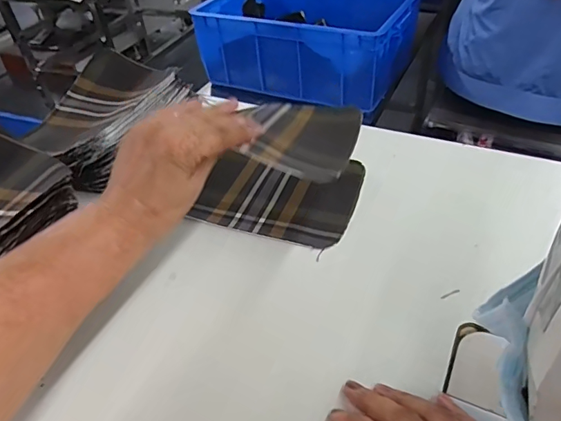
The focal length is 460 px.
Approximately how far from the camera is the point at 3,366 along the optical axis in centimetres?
25.5

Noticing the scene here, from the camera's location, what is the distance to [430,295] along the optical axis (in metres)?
0.372

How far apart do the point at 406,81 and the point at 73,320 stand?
1628 mm

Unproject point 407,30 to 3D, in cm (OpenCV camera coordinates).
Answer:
(32.4, -45.9, 115.7)

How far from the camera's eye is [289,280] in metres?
0.406

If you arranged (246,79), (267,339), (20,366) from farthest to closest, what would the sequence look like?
(246,79) → (267,339) → (20,366)

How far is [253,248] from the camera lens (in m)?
0.439

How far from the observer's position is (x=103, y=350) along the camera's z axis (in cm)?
36.8

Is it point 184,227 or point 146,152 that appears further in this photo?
point 184,227

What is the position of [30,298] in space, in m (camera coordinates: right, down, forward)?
(-0.150, 0.053, 0.276)

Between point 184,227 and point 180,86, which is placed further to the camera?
point 180,86

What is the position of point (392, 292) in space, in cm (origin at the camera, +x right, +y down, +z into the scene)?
(9.4, 6.9, 38.2)

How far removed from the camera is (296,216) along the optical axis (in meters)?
0.463

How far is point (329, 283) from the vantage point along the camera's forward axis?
0.398m

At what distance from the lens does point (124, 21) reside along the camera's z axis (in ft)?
8.614

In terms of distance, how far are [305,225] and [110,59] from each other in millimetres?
380

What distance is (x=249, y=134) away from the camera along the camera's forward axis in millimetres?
381

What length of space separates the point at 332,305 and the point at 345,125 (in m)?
0.172

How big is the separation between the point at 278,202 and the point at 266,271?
0.300 feet

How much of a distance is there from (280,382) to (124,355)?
0.418ft

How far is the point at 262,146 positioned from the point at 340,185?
0.126m

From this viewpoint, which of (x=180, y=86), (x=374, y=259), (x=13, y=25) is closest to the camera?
(x=374, y=259)

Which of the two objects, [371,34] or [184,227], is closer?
[184,227]
